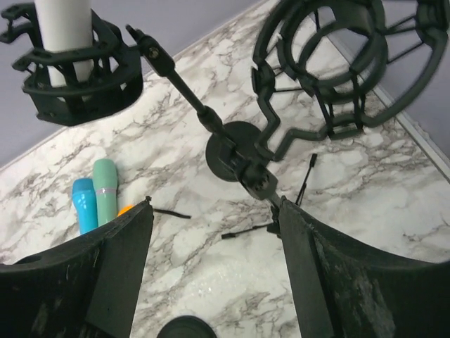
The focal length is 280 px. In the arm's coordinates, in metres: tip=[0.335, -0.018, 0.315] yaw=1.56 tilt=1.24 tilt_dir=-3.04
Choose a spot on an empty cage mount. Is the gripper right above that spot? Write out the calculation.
Empty cage mount: at (337, 63)
Where the gripper would land: (284, 247)
Offset right in the picture: about 0.119 m
Offset up in the picture: about 0.304 m
Picture right, in the arm's axes = (cos(yaw), sin(yaw)) = (cos(1.56), sin(1.56)) = (0.011, 1.000)
Picture up, in the arm's axes = (-sin(yaw), cos(yaw)) = (-1.000, 0.011)
Move = offset right * picture right + offset up * picture up = 0.119 * (0.011, 1.000) + 0.304 * (-1.000, 0.011) = (-0.303, 0.122) m
Target = tip + move = (0.335, -0.018) + (-0.303, 0.122) = (0.032, 0.104) m
Length of the move = sqrt((-0.303)^2 + 0.122^2) = 0.327 m
Lined up (within 0.02 m)? 0.327 >= 0.02, so no
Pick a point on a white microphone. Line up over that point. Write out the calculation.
White microphone: at (64, 28)
Where the gripper would land: (284, 247)
Offset right in the picture: about -0.092 m
Offset up in the picture: about 0.118 m
Picture right, in the arm's axes = (cos(yaw), sin(yaw)) = (cos(1.56), sin(1.56)) = (0.011, 1.000)
Picture up, in the arm's axes = (-sin(yaw), cos(yaw)) = (-1.000, 0.011)
Move = offset right * picture right + offset up * picture up = -0.092 * (0.011, 1.000) + 0.118 * (-1.000, 0.011) = (-0.119, -0.091) m
Target = tip + move = (0.335, -0.018) + (-0.119, -0.091) = (0.216, -0.109) m
Length of the move = sqrt((-0.119)^2 + (-0.091)^2) = 0.150 m
Already lined up (within 0.02 m)? 0.150 >= 0.02, so no
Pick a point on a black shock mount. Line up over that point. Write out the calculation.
Black shock mount: at (77, 82)
Where the gripper would land: (284, 247)
Offset right in the picture: about -0.093 m
Offset up in the picture: about 0.089 m
Picture right, in the arm's axes = (cos(yaw), sin(yaw)) = (cos(1.56), sin(1.56)) = (0.011, 1.000)
Picture up, in the arm's axes = (-sin(yaw), cos(yaw)) = (-1.000, 0.011)
Move = offset right * picture right + offset up * picture up = -0.093 * (0.011, 1.000) + 0.089 * (-1.000, 0.011) = (-0.090, -0.092) m
Target = tip + move = (0.335, -0.018) + (-0.090, -0.092) = (0.245, -0.110) m
Length of the move = sqrt((-0.090)^2 + (-0.092)^2) = 0.129 m
Already lined up (within 0.02 m)? 0.129 >= 0.02, so no
